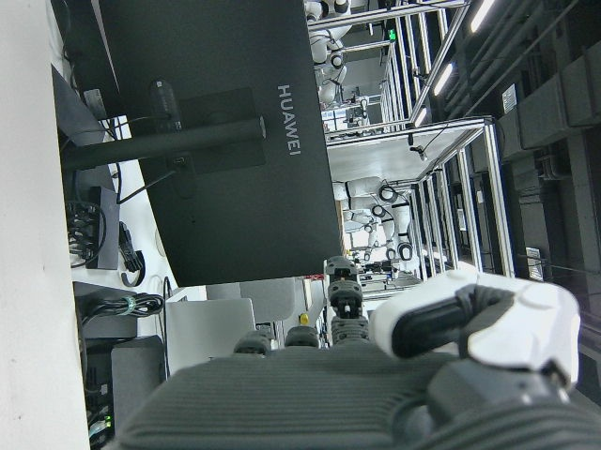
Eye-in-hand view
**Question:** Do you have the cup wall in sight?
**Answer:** no

**Question:** Is there a dark monitor in view?
**Answer:** yes

